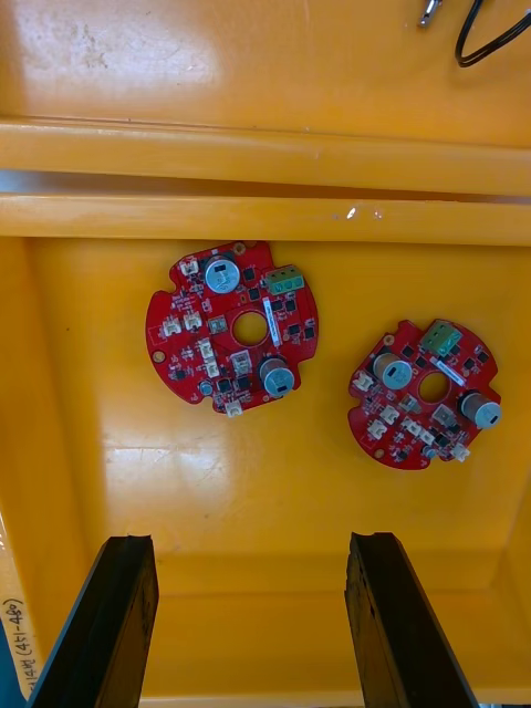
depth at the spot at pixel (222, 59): 0.189m.
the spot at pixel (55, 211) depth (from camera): 0.152m.
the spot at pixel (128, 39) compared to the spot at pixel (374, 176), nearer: The spot at pixel (374, 176).
